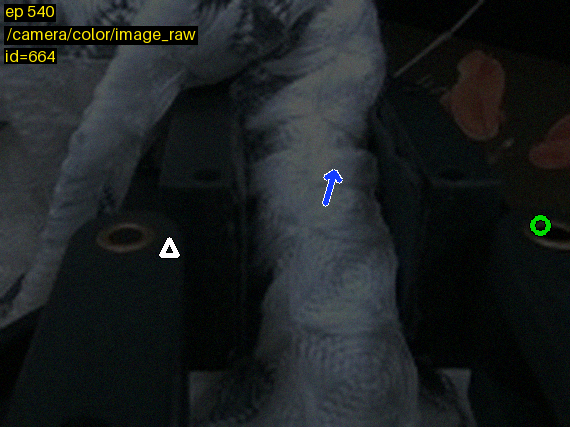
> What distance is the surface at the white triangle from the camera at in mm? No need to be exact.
About 71mm.
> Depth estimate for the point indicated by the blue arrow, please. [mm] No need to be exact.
About 91mm.
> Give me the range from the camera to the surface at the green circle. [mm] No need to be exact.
About 78mm.
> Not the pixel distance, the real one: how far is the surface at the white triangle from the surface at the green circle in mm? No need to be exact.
About 41mm.
